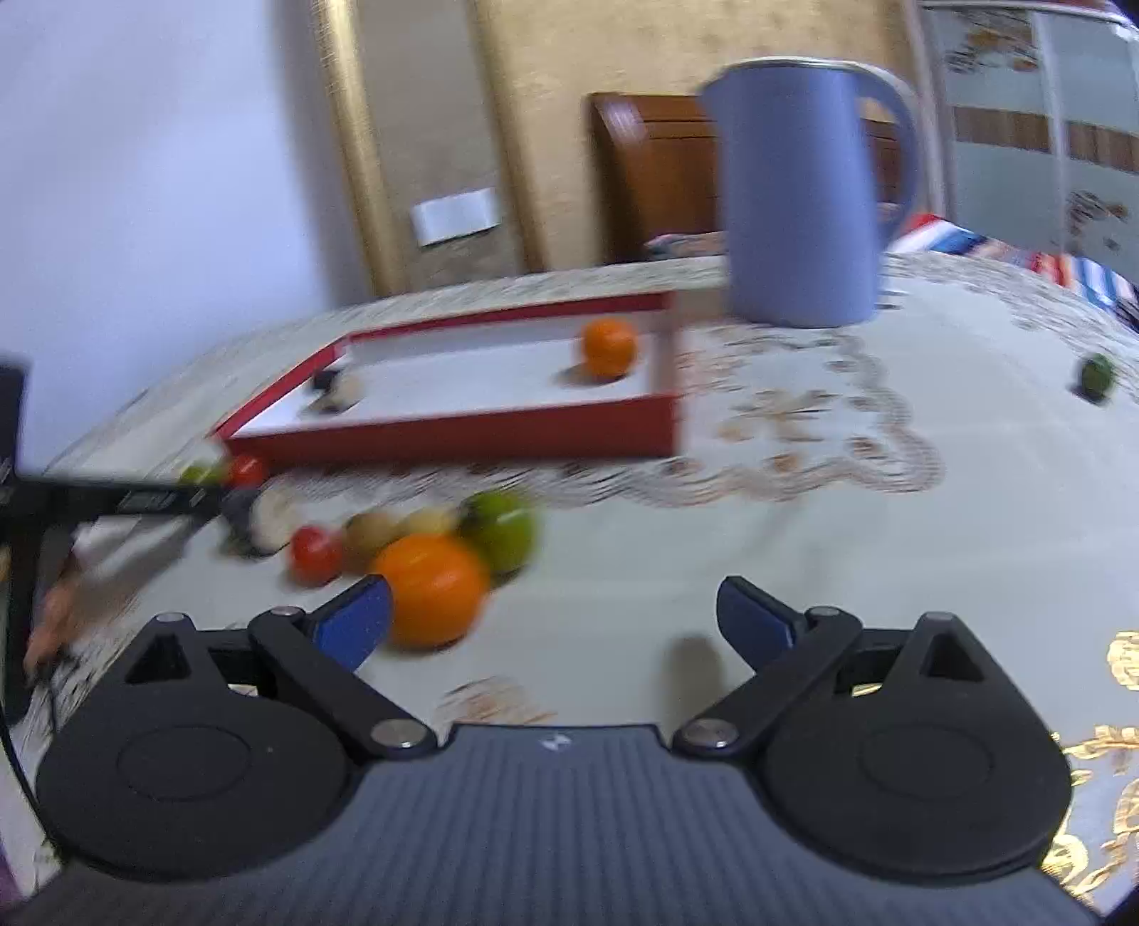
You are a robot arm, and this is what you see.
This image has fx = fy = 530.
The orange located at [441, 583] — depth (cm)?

Around 17.5 cm.

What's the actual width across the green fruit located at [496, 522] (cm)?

Around 3.3 cm.

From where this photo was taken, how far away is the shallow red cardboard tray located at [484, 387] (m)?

Around 0.388 m.

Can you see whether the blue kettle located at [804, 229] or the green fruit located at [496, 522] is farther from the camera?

The blue kettle.

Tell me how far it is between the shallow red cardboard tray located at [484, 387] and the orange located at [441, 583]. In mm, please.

Around 232 mm.

